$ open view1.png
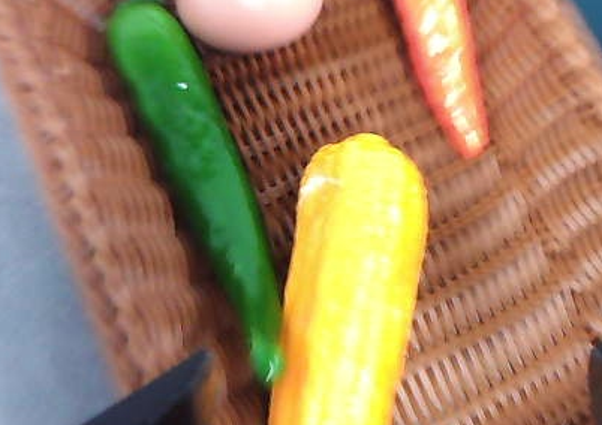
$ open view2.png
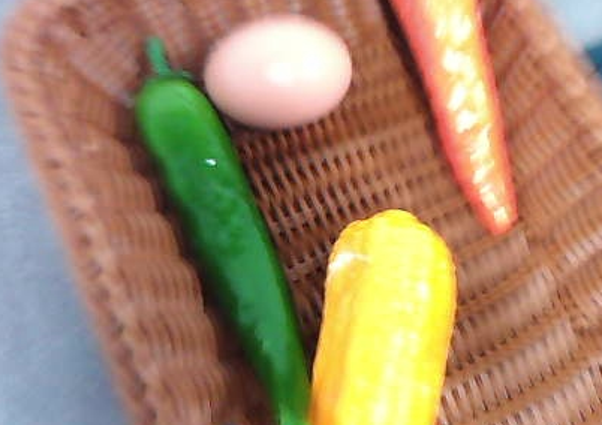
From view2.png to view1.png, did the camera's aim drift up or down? Down
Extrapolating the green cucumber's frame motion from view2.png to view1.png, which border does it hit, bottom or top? Top
